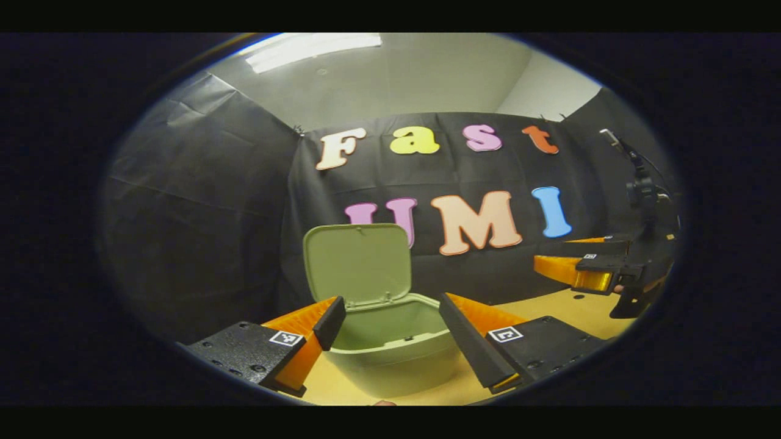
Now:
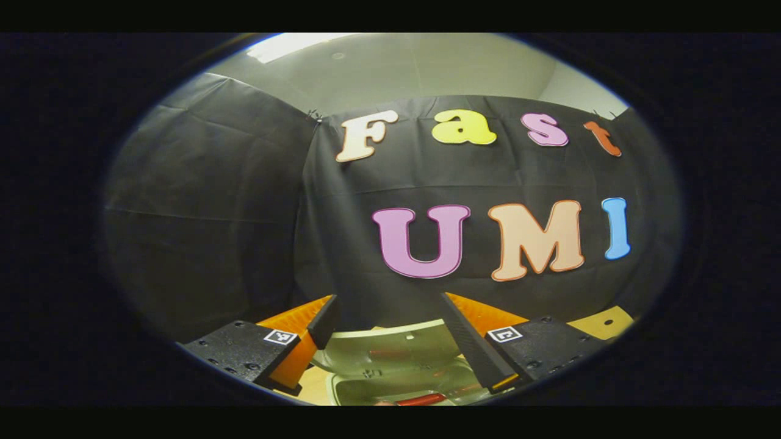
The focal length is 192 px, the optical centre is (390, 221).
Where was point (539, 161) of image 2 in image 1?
[474, 163]
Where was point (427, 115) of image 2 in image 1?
[388, 132]
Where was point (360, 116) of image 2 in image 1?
[336, 133]
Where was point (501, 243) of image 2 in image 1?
[443, 225]
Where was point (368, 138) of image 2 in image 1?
[342, 151]
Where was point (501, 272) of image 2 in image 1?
[446, 247]
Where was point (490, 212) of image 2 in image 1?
[433, 202]
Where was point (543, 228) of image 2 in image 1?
[477, 212]
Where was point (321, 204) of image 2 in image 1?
[303, 203]
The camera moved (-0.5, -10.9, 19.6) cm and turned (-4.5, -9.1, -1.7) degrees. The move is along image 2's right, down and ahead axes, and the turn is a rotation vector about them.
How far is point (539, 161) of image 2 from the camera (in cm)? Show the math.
In image 1: (474, 163)
Lens distortion: too large to triangulate
Depth ≈ 49.6 cm
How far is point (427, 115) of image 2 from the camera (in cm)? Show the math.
In image 1: (388, 132)
Lens distortion: too large to triangulate
Depth ≈ 68.5 cm
